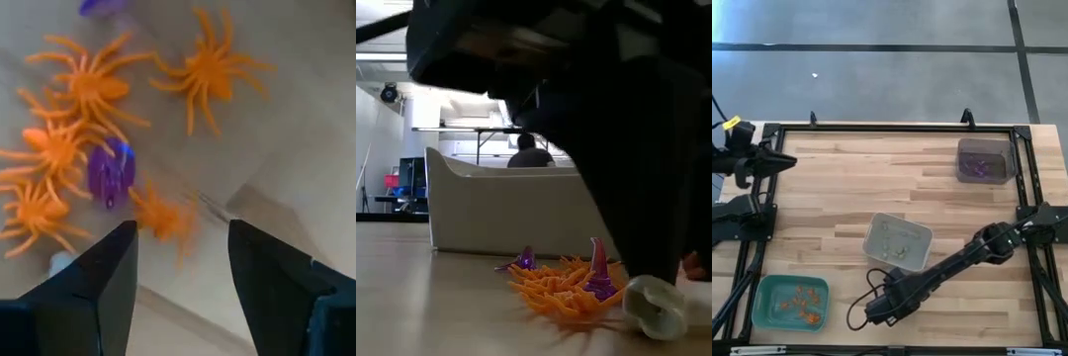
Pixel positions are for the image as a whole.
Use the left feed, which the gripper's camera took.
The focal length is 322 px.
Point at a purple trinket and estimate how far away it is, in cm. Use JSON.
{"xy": [109, 173], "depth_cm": 10.3}
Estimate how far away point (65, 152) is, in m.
0.10
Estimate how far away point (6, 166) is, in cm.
10.0
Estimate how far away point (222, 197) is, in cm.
11.2
